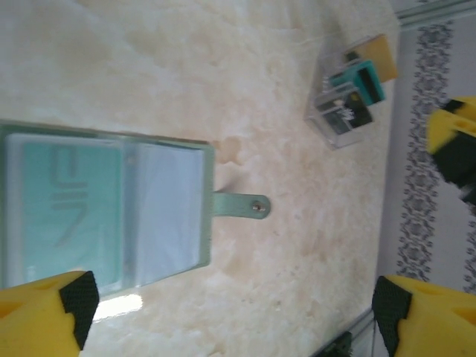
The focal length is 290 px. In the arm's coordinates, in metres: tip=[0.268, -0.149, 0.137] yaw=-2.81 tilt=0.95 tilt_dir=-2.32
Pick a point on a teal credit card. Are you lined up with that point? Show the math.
Teal credit card: at (71, 185)
Where the gripper would land if lowered straight down: (77, 232)
Gap right in the picture ≈ -0.002 m
Gap up in the picture ≈ 0.027 m
Picture right, in the arm's axes = (cos(yaw), sin(yaw)) = (cos(-2.81), sin(-2.81)) = (-0.946, -0.326)
Picture up, in the arm's axes = (-sin(yaw), cos(yaw)) = (0.326, -0.946)
Move = gap right · picture right + gap up · picture up = -0.002 · (-0.946, -0.326) + 0.027 · (0.326, -0.946) = (0.011, -0.025) m
Target = tip + move = (0.268, -0.149) + (0.011, -0.025) = (0.279, -0.174) m
Length of the move = √(0.011² + (-0.025)²) = 0.027 m
Lined up (within 0.02 m)? 0.027 ≥ 0.02, so no
